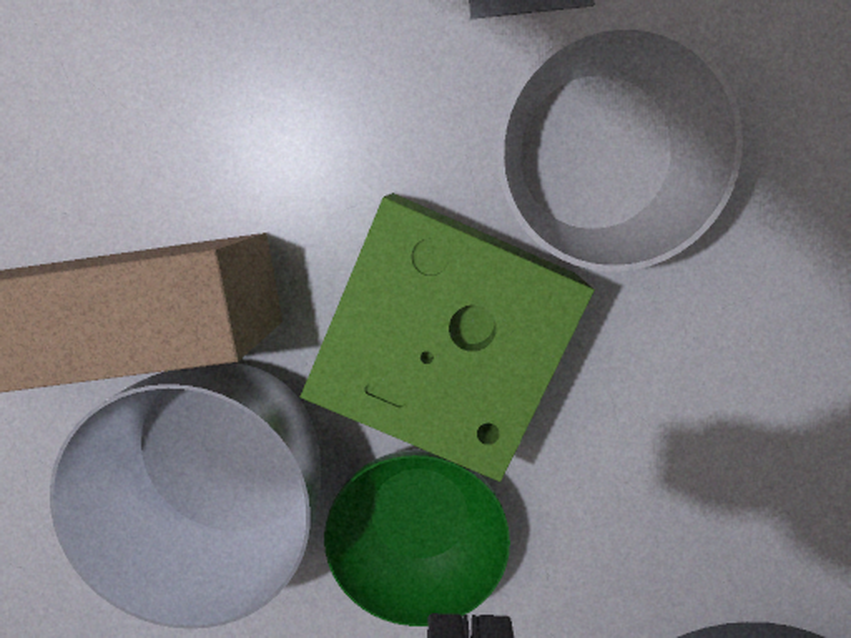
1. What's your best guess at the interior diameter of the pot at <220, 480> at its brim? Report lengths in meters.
0.13
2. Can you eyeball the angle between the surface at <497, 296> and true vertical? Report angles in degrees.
90
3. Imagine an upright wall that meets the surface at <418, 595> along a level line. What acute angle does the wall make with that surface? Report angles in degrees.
33
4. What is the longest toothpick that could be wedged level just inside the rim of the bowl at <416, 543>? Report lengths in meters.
0.10
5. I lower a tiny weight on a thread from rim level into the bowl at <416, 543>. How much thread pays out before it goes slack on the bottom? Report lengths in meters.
0.04
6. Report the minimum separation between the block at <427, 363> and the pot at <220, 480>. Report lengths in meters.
0.01
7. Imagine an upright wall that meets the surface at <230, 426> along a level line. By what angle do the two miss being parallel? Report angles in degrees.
90
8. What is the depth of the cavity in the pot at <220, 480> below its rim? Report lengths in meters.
0.08
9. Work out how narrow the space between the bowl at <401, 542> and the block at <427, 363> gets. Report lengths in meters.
0.01
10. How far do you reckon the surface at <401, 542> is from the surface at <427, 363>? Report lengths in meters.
0.15
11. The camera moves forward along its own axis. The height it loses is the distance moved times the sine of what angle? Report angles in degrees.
78
